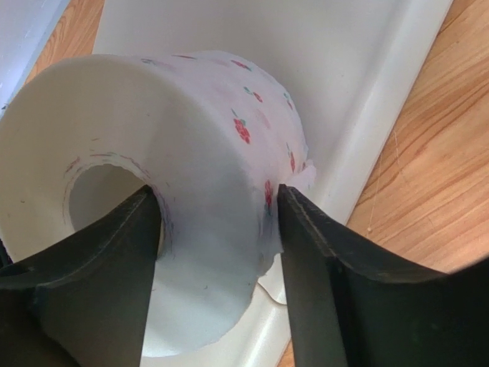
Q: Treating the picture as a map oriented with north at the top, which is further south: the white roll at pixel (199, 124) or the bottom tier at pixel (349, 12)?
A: The white roll
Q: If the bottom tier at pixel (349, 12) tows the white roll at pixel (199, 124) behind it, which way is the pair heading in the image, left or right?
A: Right
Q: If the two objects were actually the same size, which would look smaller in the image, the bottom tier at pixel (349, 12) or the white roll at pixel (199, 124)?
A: The bottom tier
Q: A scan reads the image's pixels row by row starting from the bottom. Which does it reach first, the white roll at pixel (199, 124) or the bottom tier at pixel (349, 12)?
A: The white roll
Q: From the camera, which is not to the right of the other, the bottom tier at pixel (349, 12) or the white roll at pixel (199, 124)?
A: The white roll
